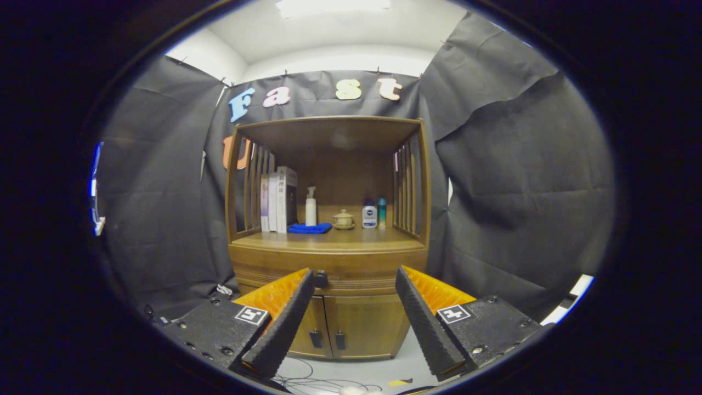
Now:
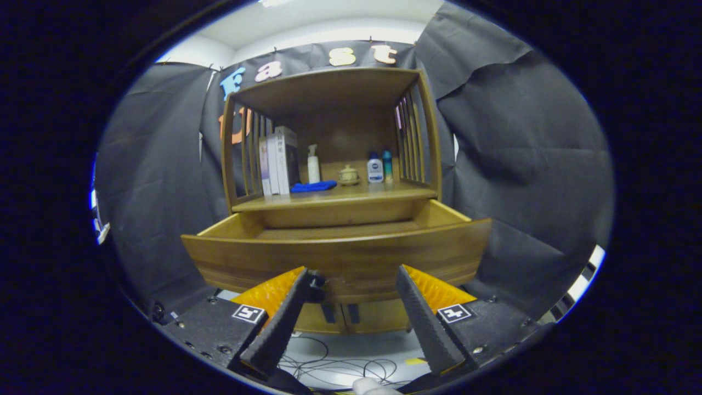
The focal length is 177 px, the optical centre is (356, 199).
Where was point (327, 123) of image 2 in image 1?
[327, 166]
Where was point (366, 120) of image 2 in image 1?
[365, 166]
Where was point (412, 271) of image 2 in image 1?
on the gripper
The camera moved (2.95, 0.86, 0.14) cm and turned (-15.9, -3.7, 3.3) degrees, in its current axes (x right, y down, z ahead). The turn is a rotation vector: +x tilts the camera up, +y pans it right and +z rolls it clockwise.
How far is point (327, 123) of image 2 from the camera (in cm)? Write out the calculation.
Match in image 1: (327, 166)
Lens distortion: too large to triangulate
Estimated depth ≈ 66.9 cm
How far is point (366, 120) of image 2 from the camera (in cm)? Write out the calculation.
Match in image 1: (365, 166)
Lens distortion: too large to triangulate
Estimated depth ≈ 66.9 cm
